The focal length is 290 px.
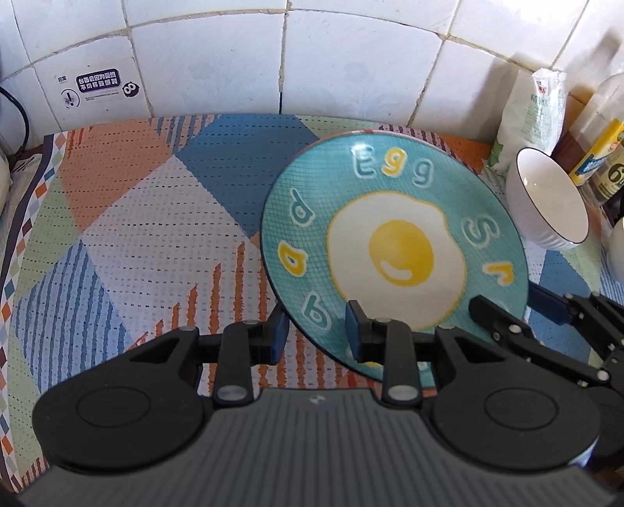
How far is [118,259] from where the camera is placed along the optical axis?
20.8cm

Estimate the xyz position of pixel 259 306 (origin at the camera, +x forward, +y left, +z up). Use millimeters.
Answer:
(208, 42, -50)

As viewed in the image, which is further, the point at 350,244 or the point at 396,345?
the point at 350,244

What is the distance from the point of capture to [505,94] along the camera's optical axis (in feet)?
0.87

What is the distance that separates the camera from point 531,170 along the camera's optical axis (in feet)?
0.85

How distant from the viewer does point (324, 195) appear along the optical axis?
0.19 metres

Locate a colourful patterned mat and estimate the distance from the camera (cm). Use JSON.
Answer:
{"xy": [129, 233], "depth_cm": 22.0}

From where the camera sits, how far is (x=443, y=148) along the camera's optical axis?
31.4 cm

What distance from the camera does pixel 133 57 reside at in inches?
8.26

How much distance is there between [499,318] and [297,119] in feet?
0.87

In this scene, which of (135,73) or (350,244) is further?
(135,73)

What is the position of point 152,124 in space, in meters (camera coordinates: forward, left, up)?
(0.272, 0.185, 0.129)

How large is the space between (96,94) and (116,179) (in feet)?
0.39

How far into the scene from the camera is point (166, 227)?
227 mm

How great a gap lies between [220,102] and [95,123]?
0.17 m

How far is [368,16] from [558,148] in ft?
1.04

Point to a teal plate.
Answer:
(394, 249)

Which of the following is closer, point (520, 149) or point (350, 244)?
point (350, 244)

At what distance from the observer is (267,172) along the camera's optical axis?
262 mm
